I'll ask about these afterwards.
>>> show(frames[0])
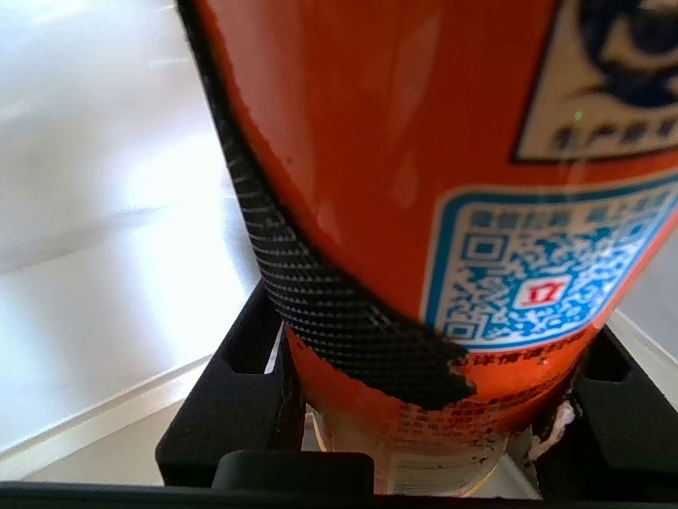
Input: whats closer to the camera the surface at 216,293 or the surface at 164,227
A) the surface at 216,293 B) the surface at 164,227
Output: B)
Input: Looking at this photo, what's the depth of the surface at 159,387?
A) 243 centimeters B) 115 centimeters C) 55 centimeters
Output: C)
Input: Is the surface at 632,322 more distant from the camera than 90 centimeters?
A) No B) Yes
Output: A)
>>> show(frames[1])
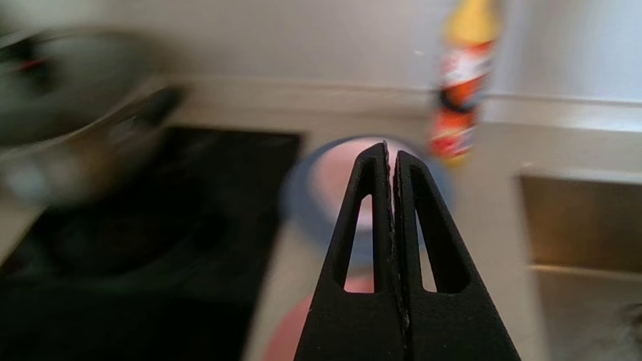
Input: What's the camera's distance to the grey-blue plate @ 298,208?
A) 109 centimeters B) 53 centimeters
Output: B)
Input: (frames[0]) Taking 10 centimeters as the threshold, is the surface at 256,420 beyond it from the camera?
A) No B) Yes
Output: A)
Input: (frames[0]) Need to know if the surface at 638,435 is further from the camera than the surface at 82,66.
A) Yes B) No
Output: B)
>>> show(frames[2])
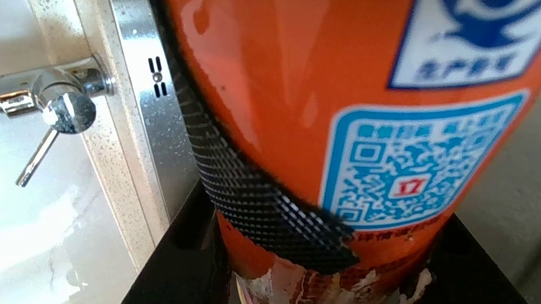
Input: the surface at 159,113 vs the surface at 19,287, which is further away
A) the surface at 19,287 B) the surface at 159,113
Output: A)
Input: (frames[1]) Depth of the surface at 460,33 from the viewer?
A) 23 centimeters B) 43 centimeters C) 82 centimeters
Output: B)
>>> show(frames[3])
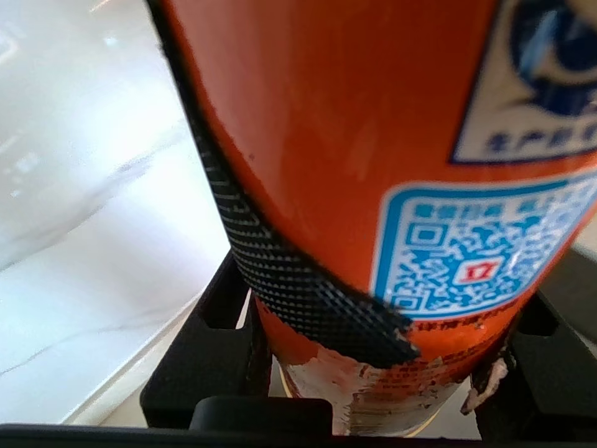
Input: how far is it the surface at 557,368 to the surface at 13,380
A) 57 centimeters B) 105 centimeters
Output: A)
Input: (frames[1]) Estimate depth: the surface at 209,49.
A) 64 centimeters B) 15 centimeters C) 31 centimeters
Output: A)
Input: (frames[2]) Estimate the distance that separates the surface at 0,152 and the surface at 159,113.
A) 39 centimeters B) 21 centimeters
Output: B)
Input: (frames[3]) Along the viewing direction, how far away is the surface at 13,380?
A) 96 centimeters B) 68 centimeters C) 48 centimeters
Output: C)
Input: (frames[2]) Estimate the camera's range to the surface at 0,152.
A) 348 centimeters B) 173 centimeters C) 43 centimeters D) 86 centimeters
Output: C)
